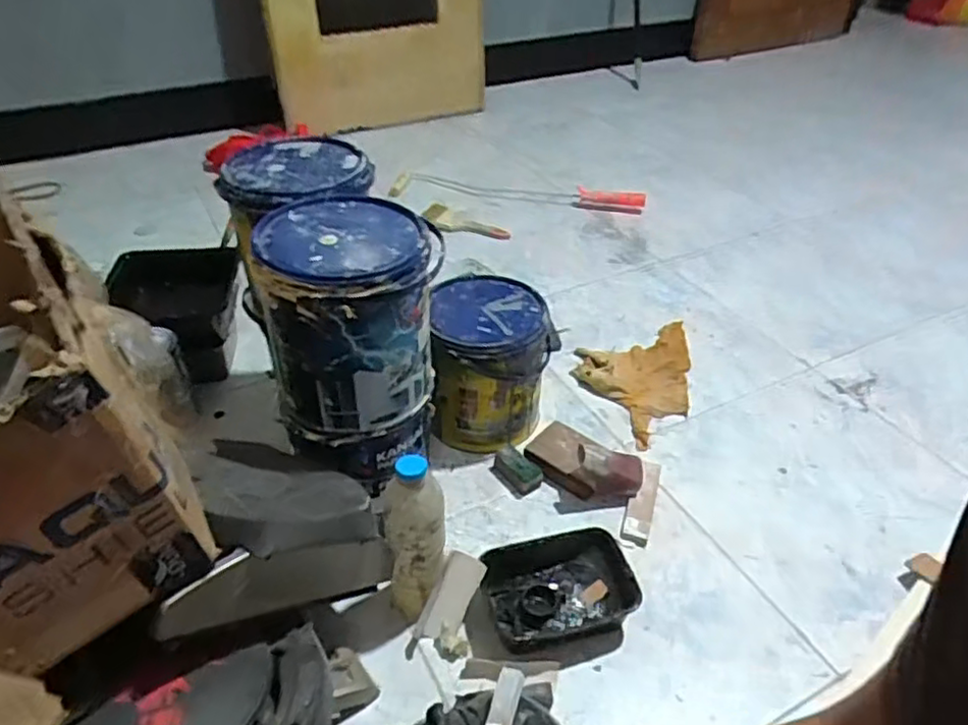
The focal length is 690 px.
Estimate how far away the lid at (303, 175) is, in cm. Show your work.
Opposite edges: (214, 186), (369, 159)
Real span ≈ 19.6 cm
Span in the image = √((369 - 214)² + (186 - 159)²) = 157 px
Depth = focal length × real span / span in the image = 690 × 19.6 / 157 = 86.1 cm
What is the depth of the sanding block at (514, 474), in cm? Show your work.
Opposite edges: (497, 451), (536, 489)
Real span ≈ 7.6 cm
Span in the image = √((536 - 497)² + (489 - 451)²) = 54 px
Depth = focal length × real span / span in the image = 690 × 7.6 / 54 = 97.1 cm
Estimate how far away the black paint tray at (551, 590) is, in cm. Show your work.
Opposite edges: (490, 609), (634, 573)
Real span ≈ 17.4 cm
Span in the image = √((634 - 490)² + (609 - 573)²) = 148 px
Depth = focal length × real span / span in the image = 690 × 17.4 / 148 = 81.1 cm
